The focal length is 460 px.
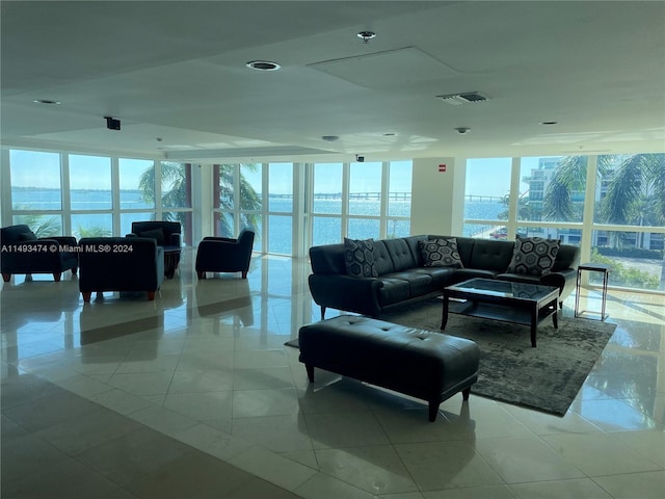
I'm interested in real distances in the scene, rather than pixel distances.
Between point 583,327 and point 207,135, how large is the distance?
596 cm

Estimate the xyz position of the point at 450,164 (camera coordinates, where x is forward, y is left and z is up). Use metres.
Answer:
(8.52, -2.17, 1.56)

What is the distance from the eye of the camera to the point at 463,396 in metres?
3.36

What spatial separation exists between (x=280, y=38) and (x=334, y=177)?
28.6 feet

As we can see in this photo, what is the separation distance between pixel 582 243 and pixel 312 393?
6.55m

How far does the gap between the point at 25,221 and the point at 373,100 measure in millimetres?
8288

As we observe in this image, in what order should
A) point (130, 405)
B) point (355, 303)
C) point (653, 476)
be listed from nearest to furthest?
point (653, 476) → point (130, 405) → point (355, 303)

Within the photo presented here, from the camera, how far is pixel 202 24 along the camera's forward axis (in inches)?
76.4

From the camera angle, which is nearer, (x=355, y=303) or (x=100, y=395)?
(x=100, y=395)

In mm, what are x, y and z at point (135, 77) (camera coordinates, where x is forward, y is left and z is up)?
(3223, 1371, 1197)

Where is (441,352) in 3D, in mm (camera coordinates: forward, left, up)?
(3033, -711, -677)

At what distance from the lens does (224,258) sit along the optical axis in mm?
8047

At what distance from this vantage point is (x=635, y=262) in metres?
7.67

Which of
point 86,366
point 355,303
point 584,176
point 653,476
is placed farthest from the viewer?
point 584,176

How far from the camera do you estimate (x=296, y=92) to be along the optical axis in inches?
139

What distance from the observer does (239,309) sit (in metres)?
5.93

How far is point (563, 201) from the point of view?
8195 mm

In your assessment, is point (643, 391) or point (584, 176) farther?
point (584, 176)

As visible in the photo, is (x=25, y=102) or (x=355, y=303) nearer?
(x=25, y=102)

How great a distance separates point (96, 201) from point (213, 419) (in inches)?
349

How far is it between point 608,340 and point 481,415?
2.53 meters

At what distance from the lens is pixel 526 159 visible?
8.45 m

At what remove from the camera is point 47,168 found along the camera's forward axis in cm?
936
